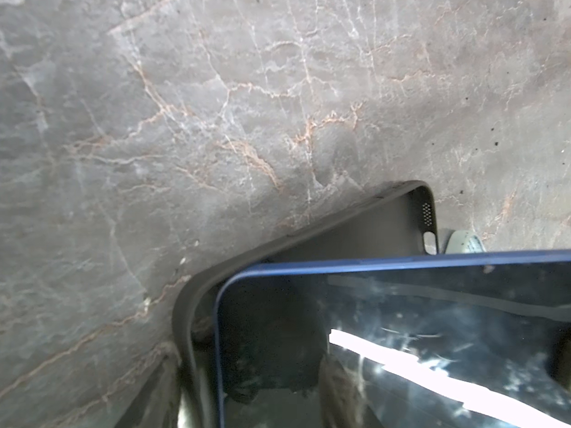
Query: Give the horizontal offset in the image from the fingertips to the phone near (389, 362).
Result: 44 millimetres to the right to line up with the phone near (389, 362).
